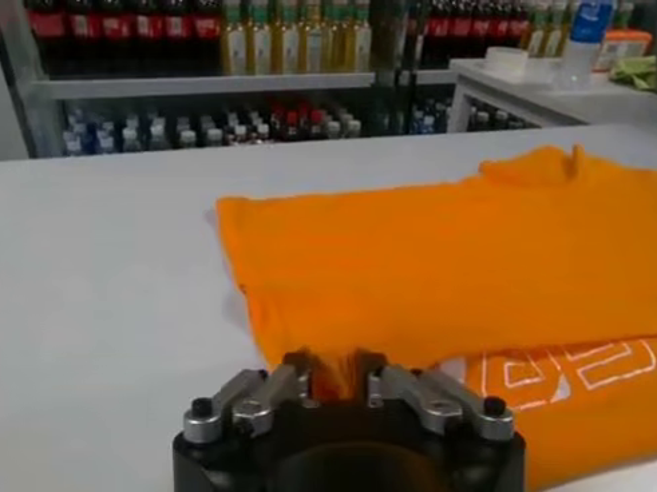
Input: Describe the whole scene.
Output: A black and silver gripper reaches toward a piece of bright orange fabric with a pale printed design, spread over a flat surface. Behind it, shelves are filled with rows of bottled drinks. Another counter with a few items on it can be seen at the upper right.
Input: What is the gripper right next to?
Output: The gripper is right at the near edge of the orange cloth.
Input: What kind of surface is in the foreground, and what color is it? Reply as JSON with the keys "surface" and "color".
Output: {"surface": "tabletop", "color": "white"}
Input: What's the camera's distance to the surface at [170, 60]? Roughly is fine.
Output: Roughly 111 cm.
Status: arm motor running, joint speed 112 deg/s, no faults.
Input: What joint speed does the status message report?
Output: The reported joint speed is 112 deg/s.
Input: which of the surface at [51, 170] and the shirt near [481, 256] does the camera see from farther away
Output: The surface at [51, 170].
